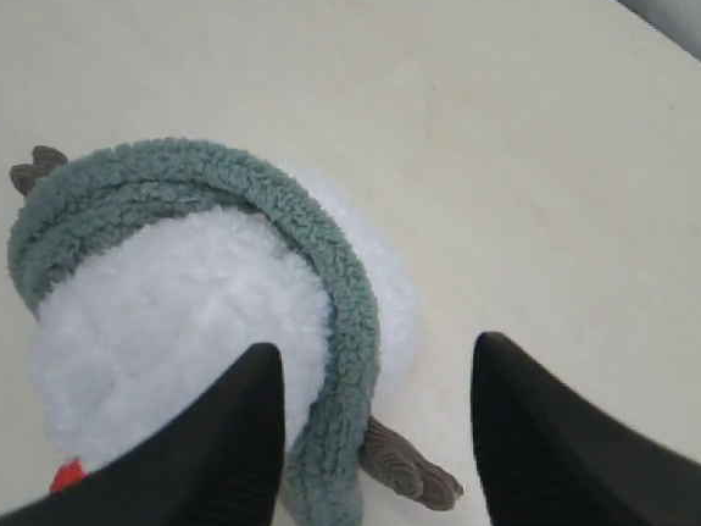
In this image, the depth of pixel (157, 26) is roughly 0.418 m.
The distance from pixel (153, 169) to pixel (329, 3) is 0.276 m.
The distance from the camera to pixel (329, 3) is 0.430 m.
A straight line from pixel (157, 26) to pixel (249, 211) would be 0.264 m long.
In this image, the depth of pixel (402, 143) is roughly 0.403 m.
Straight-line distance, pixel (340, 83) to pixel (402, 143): 0.061 m.
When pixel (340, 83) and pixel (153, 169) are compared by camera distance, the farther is pixel (340, 83).
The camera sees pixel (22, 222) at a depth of 0.215 m.
